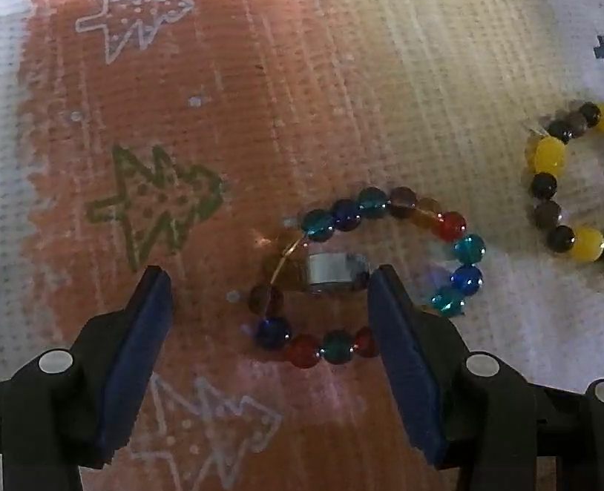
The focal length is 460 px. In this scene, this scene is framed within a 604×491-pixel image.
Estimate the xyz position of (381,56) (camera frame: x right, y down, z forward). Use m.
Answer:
(0.028, -0.063, 0.143)

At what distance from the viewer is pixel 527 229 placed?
0.465 ft

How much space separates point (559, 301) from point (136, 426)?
138mm

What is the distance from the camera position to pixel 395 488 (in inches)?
4.86

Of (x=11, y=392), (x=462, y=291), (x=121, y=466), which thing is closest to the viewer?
(x=11, y=392)

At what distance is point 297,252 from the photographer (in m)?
0.13

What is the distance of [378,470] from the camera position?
123 millimetres

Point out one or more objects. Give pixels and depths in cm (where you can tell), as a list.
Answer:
- multicoloured bead bracelet (465, 251)
- striped cloth (150, 10): 13.4 cm

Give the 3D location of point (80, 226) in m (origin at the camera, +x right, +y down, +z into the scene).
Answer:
(-0.064, -0.004, 0.121)

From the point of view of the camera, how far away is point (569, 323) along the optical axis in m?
0.14

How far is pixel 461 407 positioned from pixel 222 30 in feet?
0.43

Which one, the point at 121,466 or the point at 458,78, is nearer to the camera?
the point at 121,466

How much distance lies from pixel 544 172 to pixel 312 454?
0.377ft

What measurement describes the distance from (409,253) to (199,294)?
63 millimetres

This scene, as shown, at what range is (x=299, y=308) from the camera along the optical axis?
5.05 inches

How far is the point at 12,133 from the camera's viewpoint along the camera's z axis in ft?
0.40

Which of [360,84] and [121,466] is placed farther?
[360,84]

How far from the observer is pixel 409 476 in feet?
0.41
